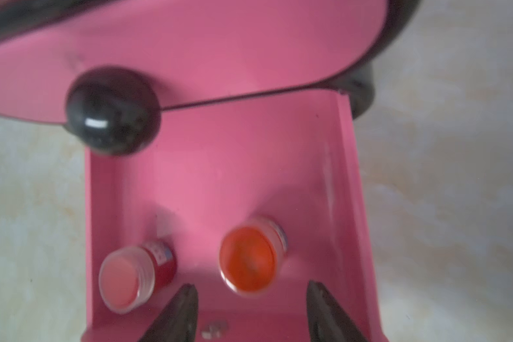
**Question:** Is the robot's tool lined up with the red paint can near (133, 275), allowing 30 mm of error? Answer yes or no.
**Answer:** no

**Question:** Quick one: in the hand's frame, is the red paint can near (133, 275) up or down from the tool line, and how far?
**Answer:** down by 23 mm

